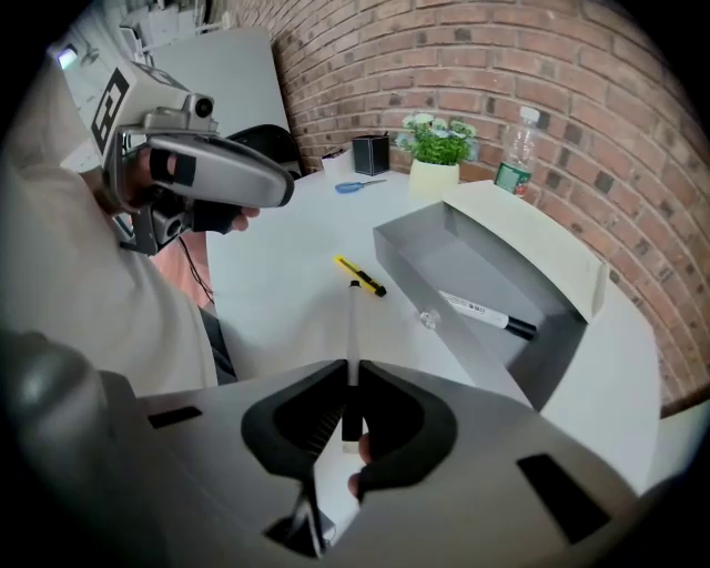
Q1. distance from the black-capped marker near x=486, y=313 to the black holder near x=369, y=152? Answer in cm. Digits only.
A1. 51.6

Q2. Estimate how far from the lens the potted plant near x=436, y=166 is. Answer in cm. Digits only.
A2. 30.9

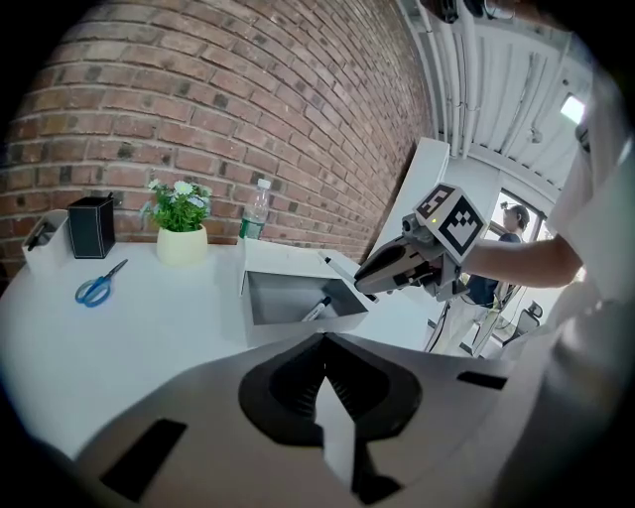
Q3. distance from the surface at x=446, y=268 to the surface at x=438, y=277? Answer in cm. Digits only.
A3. 3.0

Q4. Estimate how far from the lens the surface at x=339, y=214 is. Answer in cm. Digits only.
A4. 83.6

